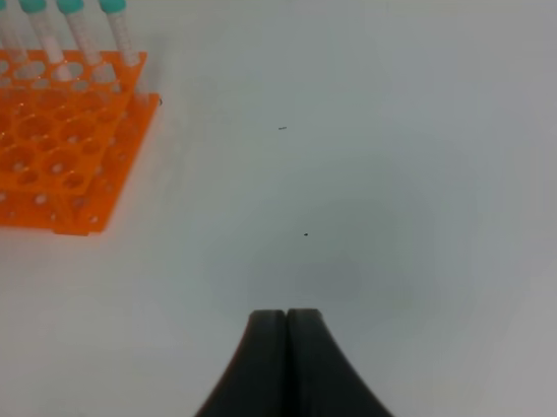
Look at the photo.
Point to a rack, then give the depth in cm.
=> <34, 155>, 47.0 centimetres
Looking at this photo, would you say the surface at <225, 38> is nearer to the camera than the surface at <18, 227>? Answer yes or no.
=> no
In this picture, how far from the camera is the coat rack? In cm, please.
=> I'd need a view that shows the coat rack, and this one doesn't.
i need the depth for the surface at <324, 332>
In cm, please.
=> 10.4 centimetres
